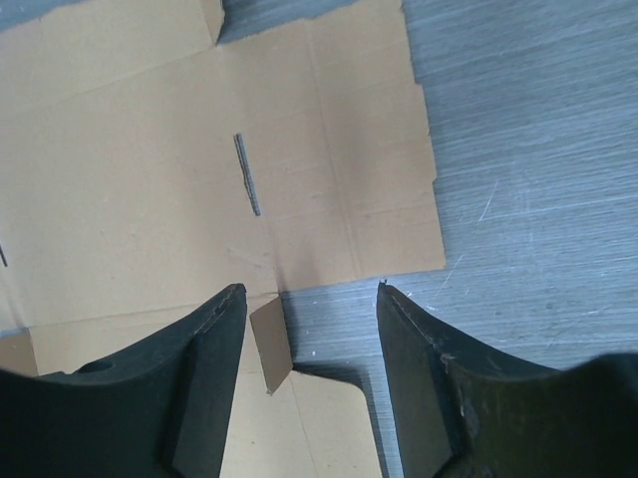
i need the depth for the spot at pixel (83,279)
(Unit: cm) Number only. 33.8
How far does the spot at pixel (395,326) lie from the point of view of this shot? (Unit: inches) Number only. 4.5
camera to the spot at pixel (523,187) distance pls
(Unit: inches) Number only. 9.6
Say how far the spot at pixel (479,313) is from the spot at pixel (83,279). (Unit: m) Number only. 0.323
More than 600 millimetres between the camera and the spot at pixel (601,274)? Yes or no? no
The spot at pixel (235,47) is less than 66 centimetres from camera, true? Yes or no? yes
